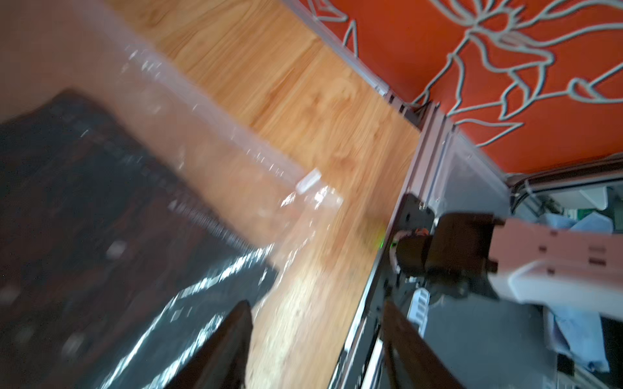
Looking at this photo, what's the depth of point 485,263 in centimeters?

21.8 cm.

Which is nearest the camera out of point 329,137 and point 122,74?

Point 122,74.

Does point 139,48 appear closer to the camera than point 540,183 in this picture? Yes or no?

Yes.

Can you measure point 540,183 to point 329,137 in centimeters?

49.2 cm.

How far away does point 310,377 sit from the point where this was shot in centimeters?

27.0 cm.

